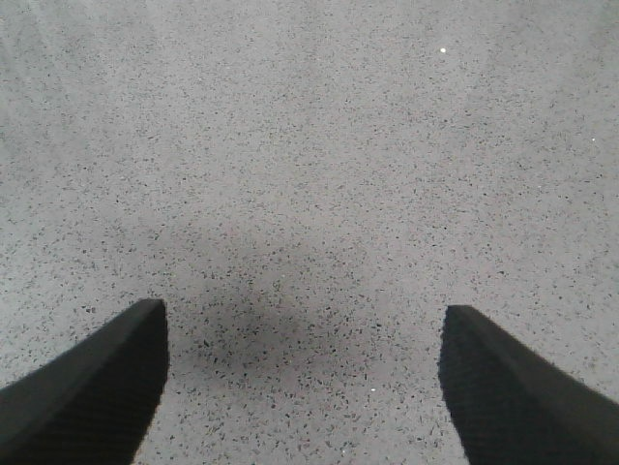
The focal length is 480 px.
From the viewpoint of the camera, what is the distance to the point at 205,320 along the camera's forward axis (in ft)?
1.08

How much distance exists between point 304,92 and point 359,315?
23.2cm

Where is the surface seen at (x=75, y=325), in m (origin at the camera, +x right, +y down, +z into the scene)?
(-0.155, 0.070, 0.324)

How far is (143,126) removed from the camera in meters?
0.43

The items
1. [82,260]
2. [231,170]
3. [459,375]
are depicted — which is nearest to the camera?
[459,375]

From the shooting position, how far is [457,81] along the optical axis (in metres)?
0.48

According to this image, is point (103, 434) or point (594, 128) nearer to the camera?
point (103, 434)

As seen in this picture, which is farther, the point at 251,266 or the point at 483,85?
the point at 483,85

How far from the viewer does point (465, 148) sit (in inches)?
16.88

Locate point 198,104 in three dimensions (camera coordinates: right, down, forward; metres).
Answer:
(-0.100, -0.109, 0.446)

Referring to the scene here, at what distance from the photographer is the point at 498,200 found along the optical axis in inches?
15.69

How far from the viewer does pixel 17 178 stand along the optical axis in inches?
15.33

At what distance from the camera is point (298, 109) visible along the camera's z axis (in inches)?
17.62

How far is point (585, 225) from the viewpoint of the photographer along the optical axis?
1.273 feet

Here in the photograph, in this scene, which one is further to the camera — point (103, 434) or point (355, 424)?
point (355, 424)

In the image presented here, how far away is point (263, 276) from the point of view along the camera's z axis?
34.9cm

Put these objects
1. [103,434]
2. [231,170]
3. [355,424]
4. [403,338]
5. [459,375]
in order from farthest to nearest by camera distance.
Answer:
[231,170]
[403,338]
[355,424]
[459,375]
[103,434]

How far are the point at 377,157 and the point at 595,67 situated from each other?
27.2 cm

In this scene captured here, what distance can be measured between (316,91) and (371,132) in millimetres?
72

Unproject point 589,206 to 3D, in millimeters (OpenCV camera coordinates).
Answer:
(235, -12, 399)

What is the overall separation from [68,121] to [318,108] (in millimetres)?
225

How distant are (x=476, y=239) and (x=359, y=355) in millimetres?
135

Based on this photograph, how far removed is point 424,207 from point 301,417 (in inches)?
7.49
